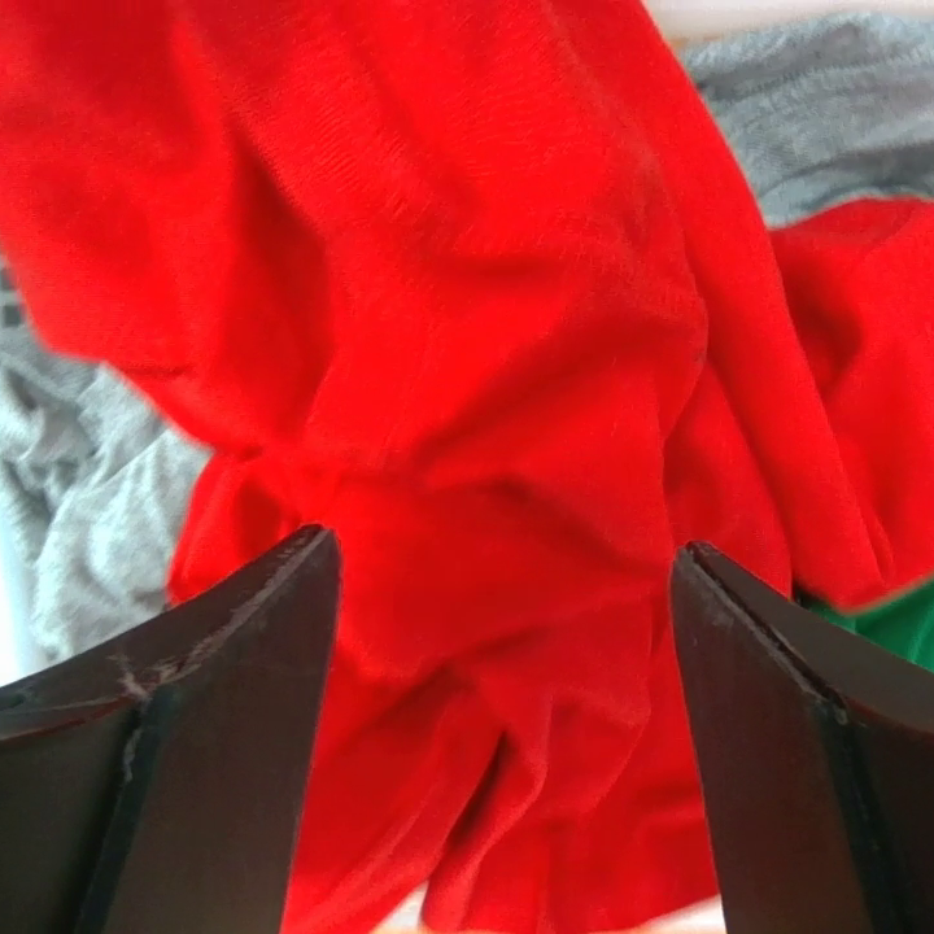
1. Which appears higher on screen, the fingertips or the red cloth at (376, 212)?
the red cloth at (376, 212)
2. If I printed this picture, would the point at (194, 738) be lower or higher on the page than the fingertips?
lower
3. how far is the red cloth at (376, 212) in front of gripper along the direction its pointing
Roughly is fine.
approximately 4 centimeters
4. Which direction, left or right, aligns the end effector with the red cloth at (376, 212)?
left
